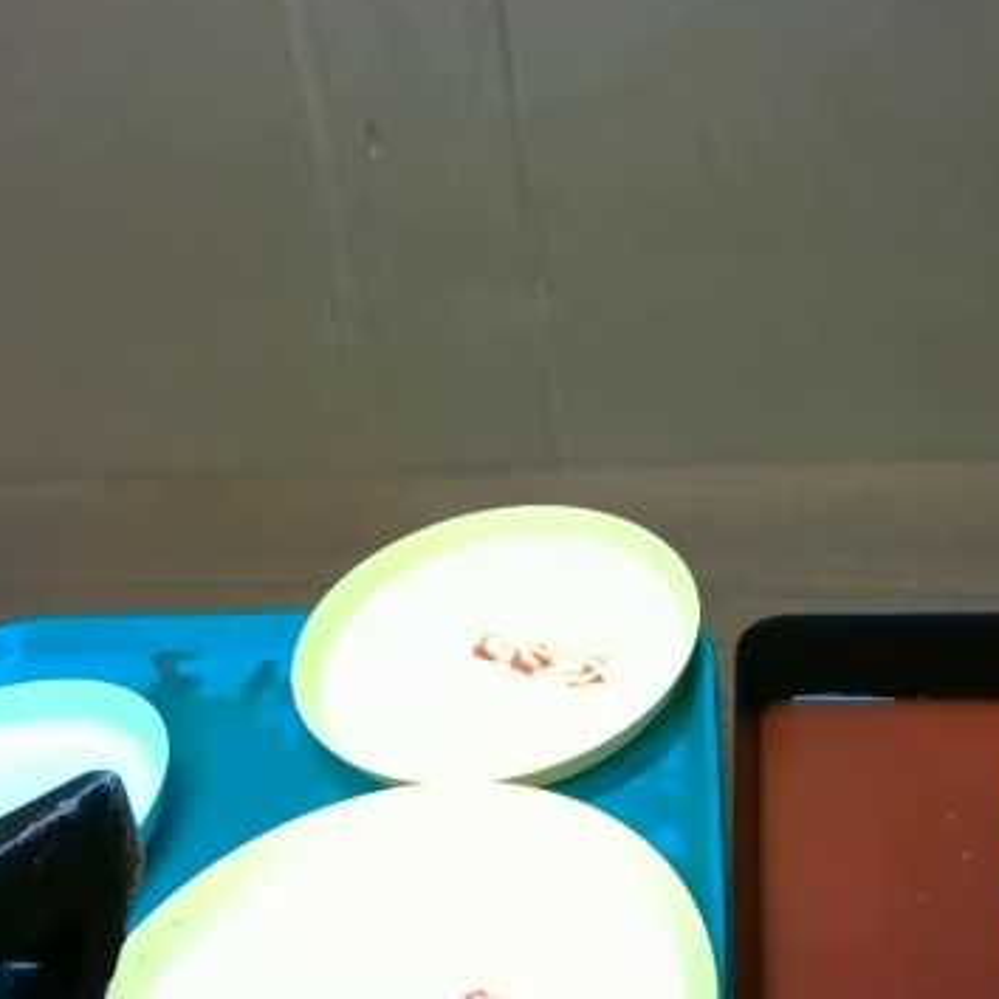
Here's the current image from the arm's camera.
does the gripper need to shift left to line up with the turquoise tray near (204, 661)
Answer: yes
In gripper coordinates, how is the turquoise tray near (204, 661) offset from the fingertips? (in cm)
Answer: 19.1 left; 20.7 down; 31.8 forward
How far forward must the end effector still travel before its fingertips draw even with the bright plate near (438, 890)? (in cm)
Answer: 15.3
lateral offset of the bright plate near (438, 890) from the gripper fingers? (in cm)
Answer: 4.6 left
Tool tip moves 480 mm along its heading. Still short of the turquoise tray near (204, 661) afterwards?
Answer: no
